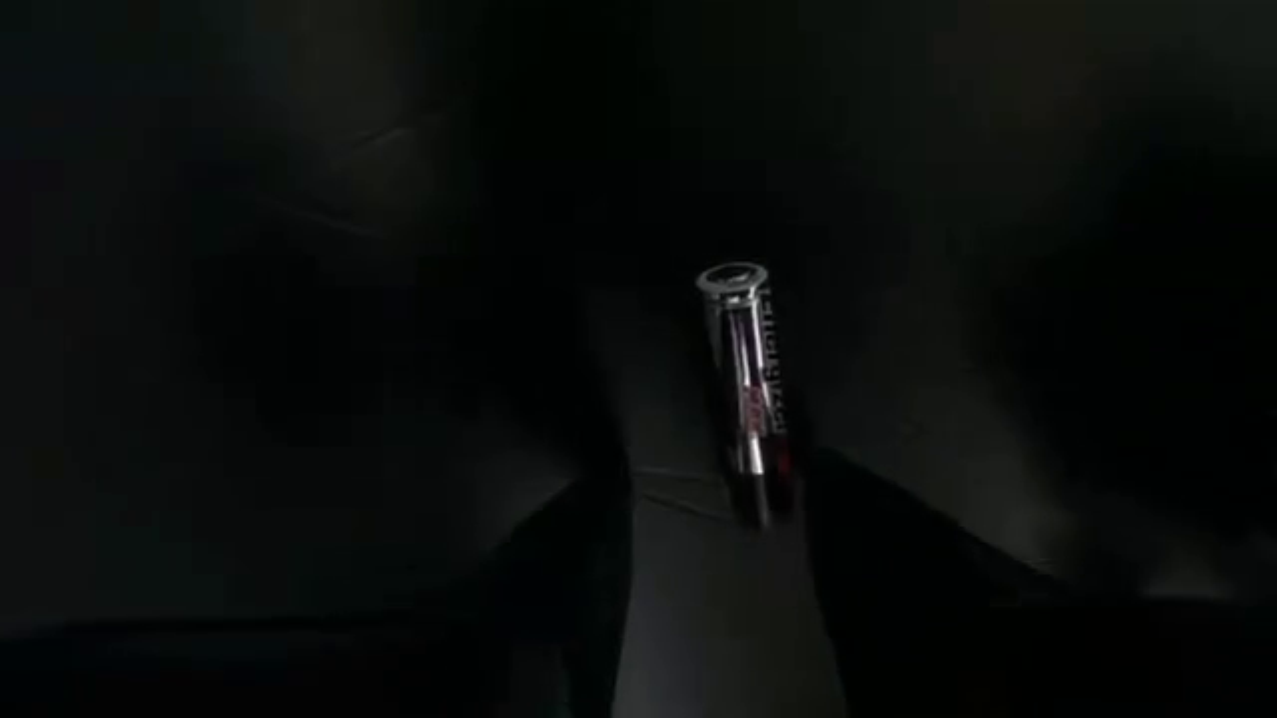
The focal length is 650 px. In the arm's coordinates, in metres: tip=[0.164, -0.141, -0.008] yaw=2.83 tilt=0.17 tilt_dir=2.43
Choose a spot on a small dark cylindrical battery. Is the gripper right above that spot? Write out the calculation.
Small dark cylindrical battery: pixel (751, 393)
Spot straight below the gripper: (706, 471)
Offset right in the picture ≈ 0.004 m
Offset up in the picture ≈ 0.017 m
Picture right, in the arm's axes = (cos(yaw), sin(yaw)) = (cos(2.83), sin(2.83)) = (-0.952, 0.307)
Picture up, in the arm's axes = (-sin(yaw), cos(yaw)) = (-0.307, -0.952)
Move = offset right × picture right + offset up × picture up = 0.004 × (-0.952, 0.307) + 0.017 × (-0.307, -0.952) = (-0.009, -0.015) m
Goal = tip + move = (0.164, -0.141) + (-0.009, -0.015) = (0.155, -0.156) m
Distance to move = √((-0.009)² + (-0.015)²) = 0.017 m
Lined up (within 0.02 m)? 0.017 < 0.02, so yes
